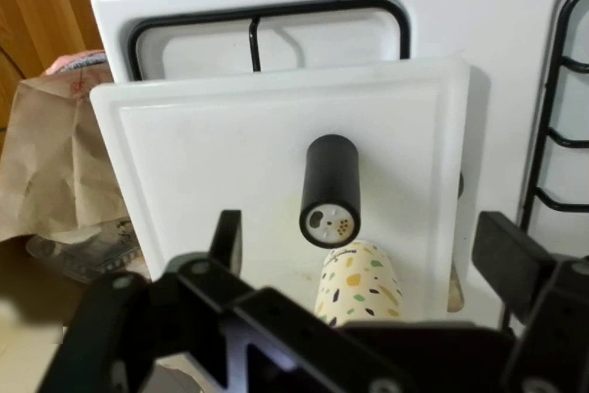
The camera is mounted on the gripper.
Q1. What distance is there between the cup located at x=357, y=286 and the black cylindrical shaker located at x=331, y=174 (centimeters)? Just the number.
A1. 9.3

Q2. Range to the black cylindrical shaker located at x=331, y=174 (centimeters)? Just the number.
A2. 28.1

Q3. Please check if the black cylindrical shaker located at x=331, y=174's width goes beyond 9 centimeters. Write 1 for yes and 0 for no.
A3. 0

